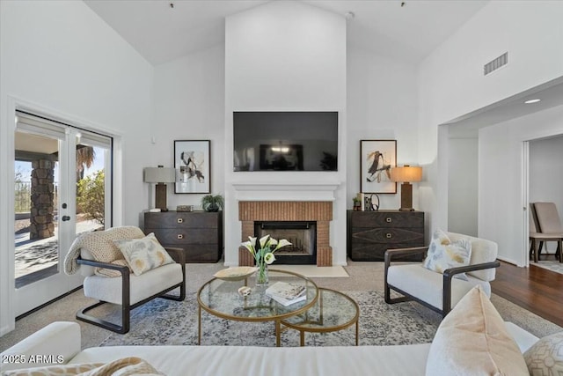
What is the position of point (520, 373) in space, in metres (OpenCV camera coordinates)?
(0.63, 0.49, 0.70)

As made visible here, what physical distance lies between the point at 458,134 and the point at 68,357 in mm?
6354

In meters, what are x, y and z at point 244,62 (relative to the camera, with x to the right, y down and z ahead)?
(-0.58, -1.95, 4.16)

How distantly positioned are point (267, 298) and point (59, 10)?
3.63 m

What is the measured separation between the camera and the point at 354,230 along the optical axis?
4.40 meters

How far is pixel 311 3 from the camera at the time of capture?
409 centimetres

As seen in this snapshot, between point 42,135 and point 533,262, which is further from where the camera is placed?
point 533,262

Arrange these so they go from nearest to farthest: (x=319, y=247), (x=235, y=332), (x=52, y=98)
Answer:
(x=235, y=332) < (x=52, y=98) < (x=319, y=247)

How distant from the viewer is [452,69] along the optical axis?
392cm

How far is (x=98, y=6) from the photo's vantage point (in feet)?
10.8

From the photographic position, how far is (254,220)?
4.18m

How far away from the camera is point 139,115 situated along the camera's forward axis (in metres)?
4.41

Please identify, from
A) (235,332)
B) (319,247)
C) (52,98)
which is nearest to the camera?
(235,332)

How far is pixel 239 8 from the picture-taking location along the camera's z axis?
4062mm

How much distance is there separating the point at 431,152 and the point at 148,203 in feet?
16.3

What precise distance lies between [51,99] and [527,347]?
4.18m

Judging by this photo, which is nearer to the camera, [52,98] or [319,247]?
[52,98]

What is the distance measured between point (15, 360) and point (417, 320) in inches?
108

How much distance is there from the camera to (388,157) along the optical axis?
490 centimetres

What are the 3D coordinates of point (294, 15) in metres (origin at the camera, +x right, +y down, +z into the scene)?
(0.20, -2.69, 4.16)

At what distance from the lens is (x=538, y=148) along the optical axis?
4.60 metres

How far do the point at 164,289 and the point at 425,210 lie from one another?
4.23m

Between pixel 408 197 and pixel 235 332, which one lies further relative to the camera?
pixel 408 197
